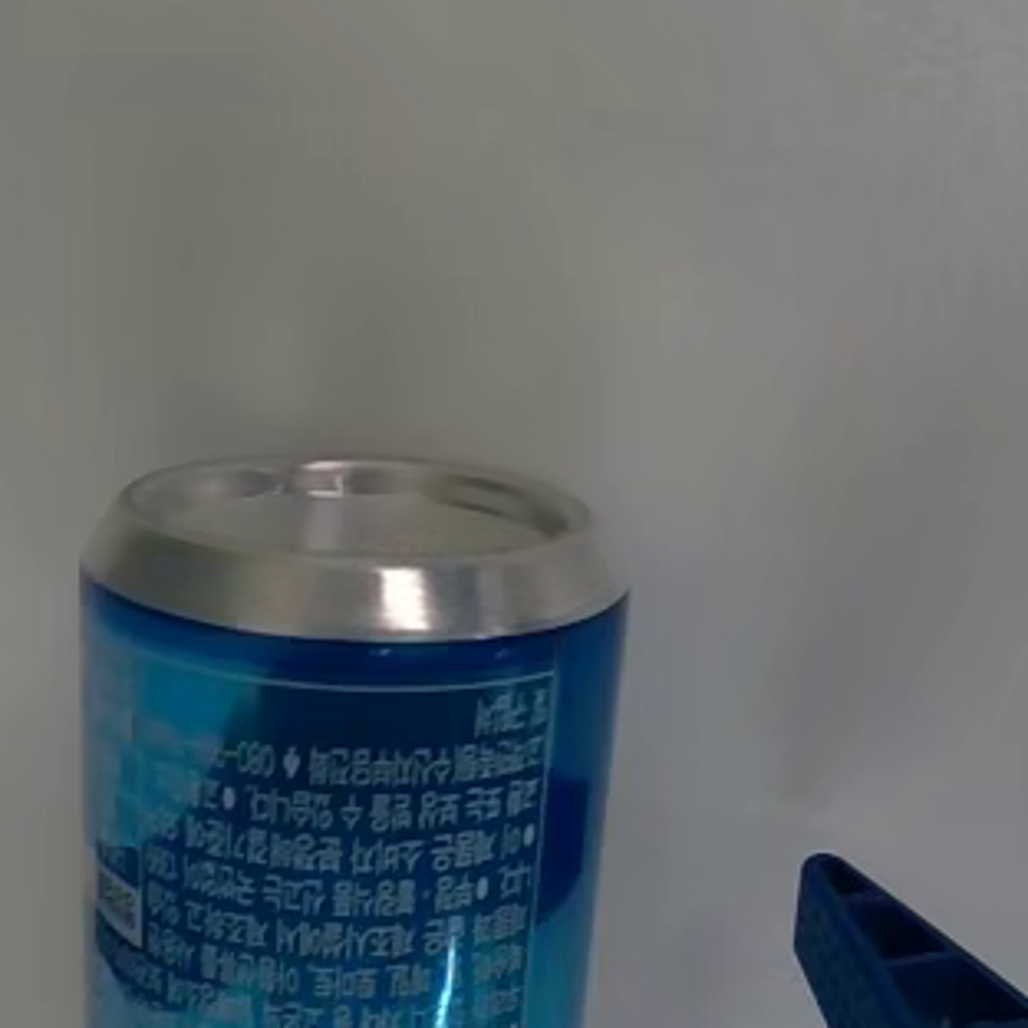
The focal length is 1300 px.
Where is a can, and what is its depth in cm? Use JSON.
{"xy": [347, 799], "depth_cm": 10.5}
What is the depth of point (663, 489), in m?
0.144
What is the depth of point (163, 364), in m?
0.154
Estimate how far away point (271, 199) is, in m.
0.146
